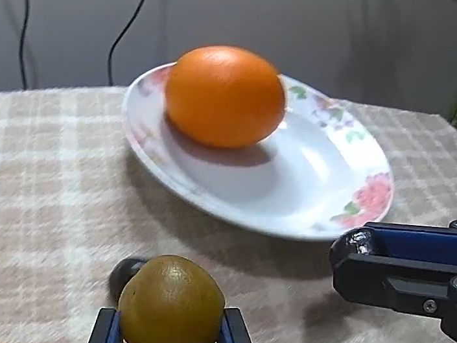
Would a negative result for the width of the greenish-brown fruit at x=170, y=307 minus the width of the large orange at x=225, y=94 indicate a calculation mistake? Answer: no
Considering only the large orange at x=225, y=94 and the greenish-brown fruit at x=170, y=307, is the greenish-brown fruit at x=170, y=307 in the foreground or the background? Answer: the foreground
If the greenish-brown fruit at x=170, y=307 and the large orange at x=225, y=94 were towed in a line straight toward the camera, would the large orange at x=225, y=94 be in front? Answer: no
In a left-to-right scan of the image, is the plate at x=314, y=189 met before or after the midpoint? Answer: after
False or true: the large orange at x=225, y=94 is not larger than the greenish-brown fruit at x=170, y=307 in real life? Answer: false
